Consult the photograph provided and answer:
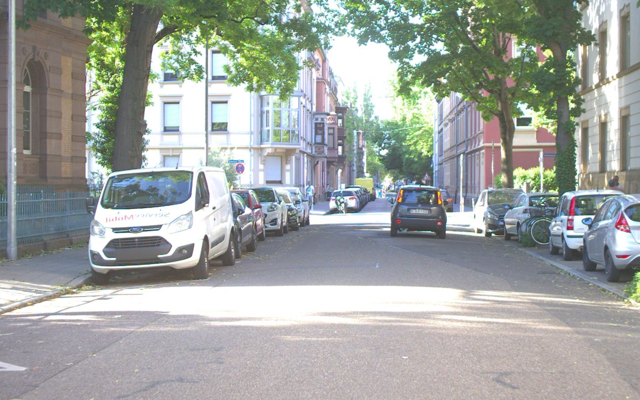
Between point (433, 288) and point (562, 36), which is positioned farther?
point (562, 36)

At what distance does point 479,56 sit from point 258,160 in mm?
35082

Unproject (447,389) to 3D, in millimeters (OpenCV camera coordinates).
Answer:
(950, 1393, 8812)

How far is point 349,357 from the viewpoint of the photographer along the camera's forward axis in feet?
34.3

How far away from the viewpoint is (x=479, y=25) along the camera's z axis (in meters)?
41.8

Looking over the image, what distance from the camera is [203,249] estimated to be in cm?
1965

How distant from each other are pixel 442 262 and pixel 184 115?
54802mm

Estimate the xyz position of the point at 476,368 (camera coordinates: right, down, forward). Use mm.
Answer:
(1294, 1387, 9842)

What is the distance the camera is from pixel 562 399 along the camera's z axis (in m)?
8.57

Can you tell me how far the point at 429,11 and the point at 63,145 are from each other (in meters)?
14.1

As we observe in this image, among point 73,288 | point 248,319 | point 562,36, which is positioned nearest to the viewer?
point 248,319

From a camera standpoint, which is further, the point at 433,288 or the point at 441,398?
the point at 433,288

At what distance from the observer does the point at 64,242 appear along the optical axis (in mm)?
26594

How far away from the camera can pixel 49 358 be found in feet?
34.8

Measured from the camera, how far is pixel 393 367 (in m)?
9.77

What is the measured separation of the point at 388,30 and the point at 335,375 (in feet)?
122

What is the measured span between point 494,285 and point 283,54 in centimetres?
3559

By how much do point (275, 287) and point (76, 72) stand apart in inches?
1012

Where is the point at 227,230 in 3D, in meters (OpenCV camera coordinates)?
(-1.68, 0.55, 21.44)

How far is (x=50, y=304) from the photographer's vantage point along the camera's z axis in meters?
16.6

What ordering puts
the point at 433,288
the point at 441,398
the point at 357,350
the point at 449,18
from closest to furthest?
the point at 441,398
the point at 357,350
the point at 433,288
the point at 449,18

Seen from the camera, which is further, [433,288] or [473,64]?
[473,64]

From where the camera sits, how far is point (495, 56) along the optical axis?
4184cm
